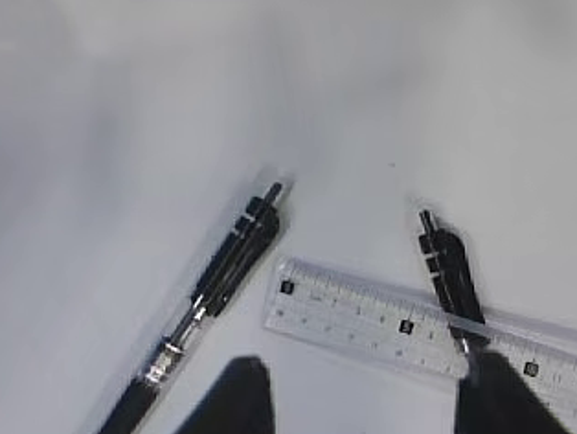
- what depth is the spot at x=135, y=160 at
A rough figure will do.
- 37 cm
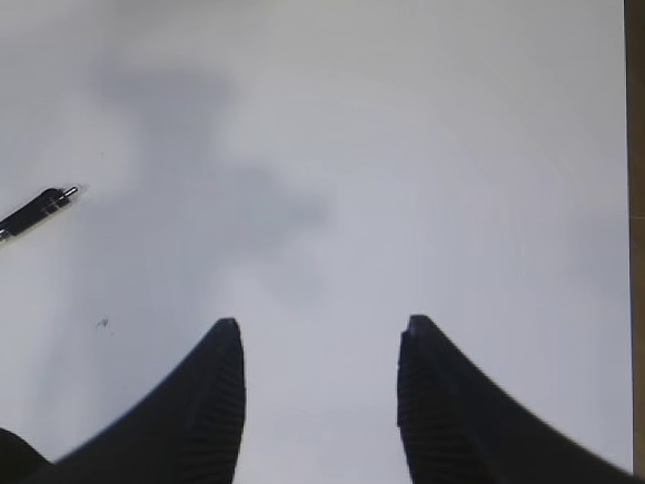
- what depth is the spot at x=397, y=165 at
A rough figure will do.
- 43 cm
